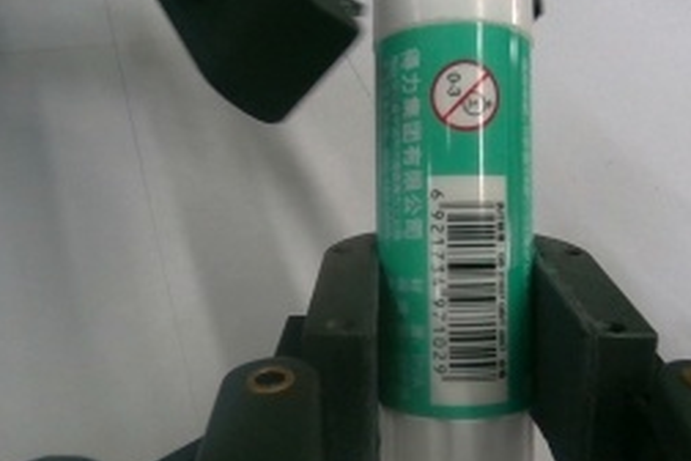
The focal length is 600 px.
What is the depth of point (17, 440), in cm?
14.2
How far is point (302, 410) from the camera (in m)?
0.06
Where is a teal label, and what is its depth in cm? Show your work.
Position in the image: (453, 229)
Endpoints: (451, 26), (459, 415)
Size in the image = √((459 - 451)² + (415 - 26)²) = 389 px
True size ≈ 5.7 cm
Distance = focal length × true size / size in the image = 600 × 5.7 / 389 = 8.8 cm
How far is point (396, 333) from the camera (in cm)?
9.0
